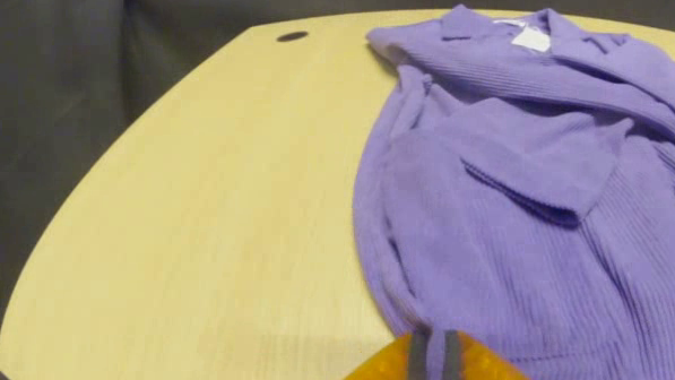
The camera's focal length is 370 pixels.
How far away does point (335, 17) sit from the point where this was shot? 731 mm.
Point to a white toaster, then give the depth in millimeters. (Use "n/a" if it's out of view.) n/a
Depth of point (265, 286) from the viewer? 211 mm.
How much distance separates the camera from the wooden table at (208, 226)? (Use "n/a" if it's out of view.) 264 mm.
